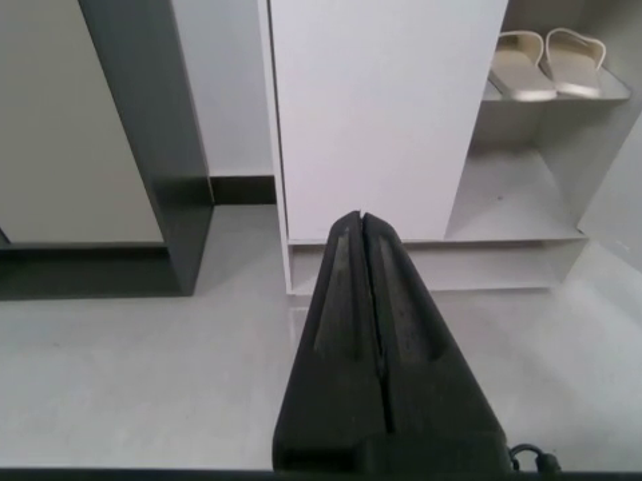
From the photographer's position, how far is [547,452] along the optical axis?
60.6 cm

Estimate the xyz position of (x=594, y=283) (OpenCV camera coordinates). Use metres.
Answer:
(0.512, 0.082, 0.809)

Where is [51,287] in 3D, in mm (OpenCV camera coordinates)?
(-474, 84, 768)

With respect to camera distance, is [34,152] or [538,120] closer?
[34,152]

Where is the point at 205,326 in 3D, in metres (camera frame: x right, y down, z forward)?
(-0.198, 0.147, 0.744)

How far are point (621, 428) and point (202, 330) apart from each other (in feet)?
2.183

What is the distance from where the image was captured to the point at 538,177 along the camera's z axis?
31.46 inches

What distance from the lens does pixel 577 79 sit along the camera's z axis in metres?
0.585

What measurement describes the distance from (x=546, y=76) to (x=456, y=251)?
334 mm

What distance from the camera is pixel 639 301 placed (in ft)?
2.582

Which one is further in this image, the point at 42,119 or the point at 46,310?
the point at 46,310

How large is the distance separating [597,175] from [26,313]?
97.0 cm

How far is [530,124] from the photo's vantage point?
2.794ft

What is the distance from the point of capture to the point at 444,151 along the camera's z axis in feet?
1.894

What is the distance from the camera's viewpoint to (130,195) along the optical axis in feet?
2.042

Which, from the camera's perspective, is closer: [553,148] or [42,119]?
[42,119]

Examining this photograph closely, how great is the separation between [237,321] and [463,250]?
435 mm

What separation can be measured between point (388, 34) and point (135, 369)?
60.2 cm

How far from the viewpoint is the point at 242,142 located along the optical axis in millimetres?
881

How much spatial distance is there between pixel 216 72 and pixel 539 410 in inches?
30.36

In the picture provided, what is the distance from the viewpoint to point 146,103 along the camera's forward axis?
0.609m
